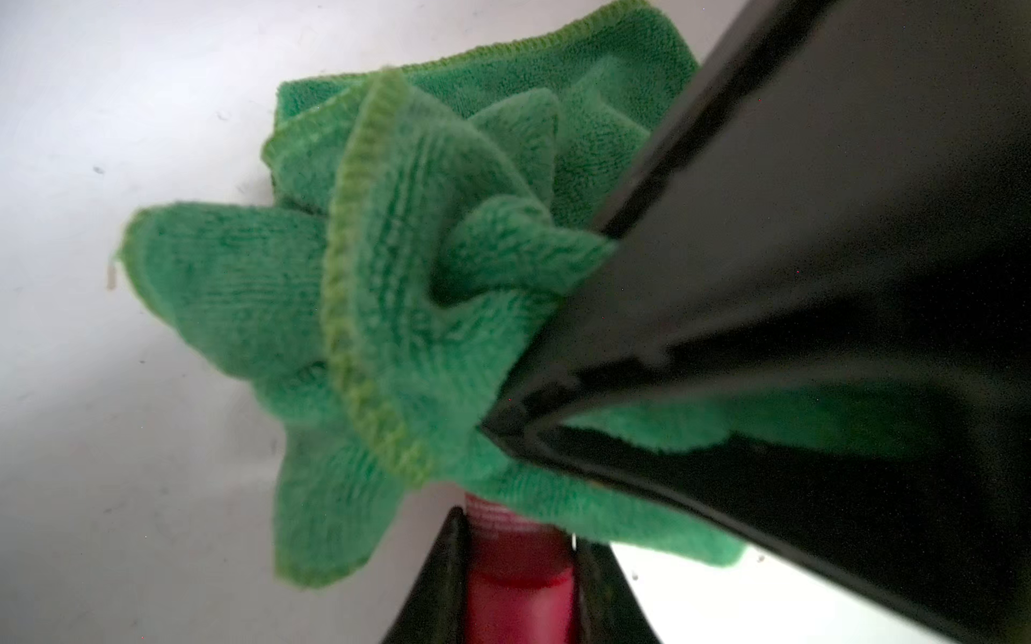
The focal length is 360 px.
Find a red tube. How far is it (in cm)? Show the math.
Pixel: (521, 598)
Edge pixels: (469, 569), (573, 569)
Size in pixels = 573 − 469 = 104 px
Actual size ≈ 2.1 cm
Distance from the camera = focal length × actual size / size in pixels = 360 × 2.1 / 104 = 7.3 cm
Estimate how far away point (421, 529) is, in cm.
10.4
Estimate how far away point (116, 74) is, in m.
0.112
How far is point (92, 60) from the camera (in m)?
0.112
